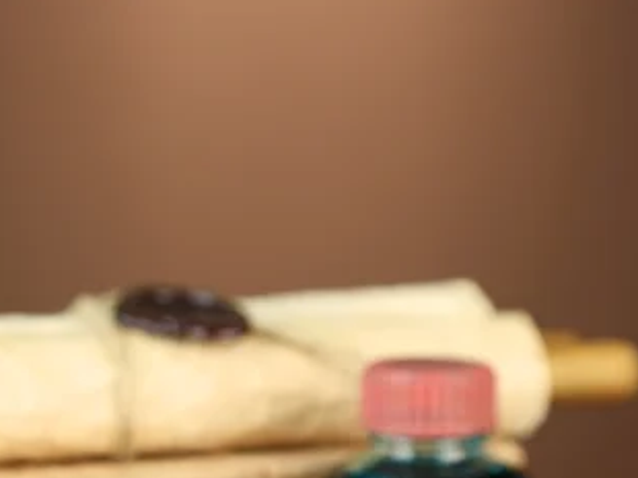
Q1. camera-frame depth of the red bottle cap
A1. The red bottle cap sits 873 millimetres from the camera.

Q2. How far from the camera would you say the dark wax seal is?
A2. The range from the camera to the dark wax seal is 926 millimetres.

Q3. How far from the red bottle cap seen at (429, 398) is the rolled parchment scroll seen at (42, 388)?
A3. The distance of the rolled parchment scroll seen at (42, 388) from the red bottle cap seen at (429, 398) is about 95 millimetres.

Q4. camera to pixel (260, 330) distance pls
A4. Looking through the camera, pixel (260, 330) is about 943 millimetres away.

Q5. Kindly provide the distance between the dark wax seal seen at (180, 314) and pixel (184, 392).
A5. Pixel (184, 392) lies at a distance from the dark wax seal seen at (180, 314) of about 23 millimetres.

